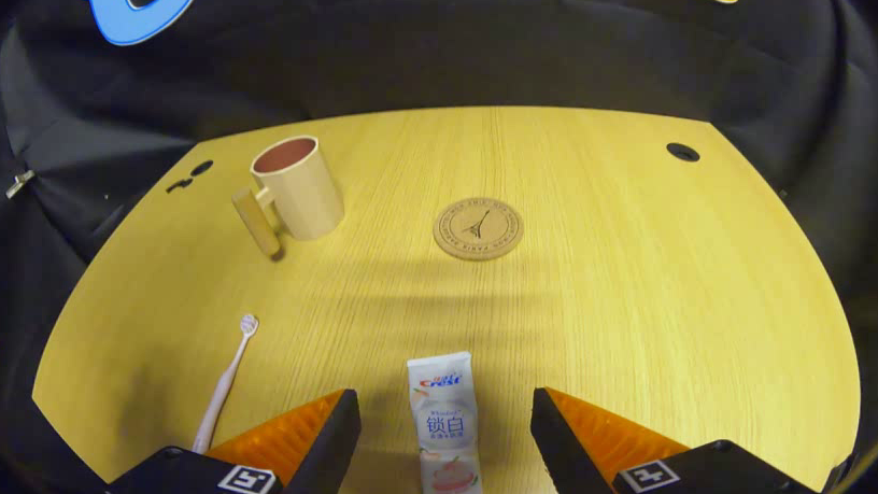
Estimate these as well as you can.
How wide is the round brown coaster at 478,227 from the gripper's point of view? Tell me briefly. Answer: Somewhere near 3.7 inches.
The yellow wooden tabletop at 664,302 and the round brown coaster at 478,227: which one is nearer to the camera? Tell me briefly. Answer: Closer: the yellow wooden tabletop
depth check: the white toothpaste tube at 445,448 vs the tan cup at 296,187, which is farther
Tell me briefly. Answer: The farther one is the tan cup.
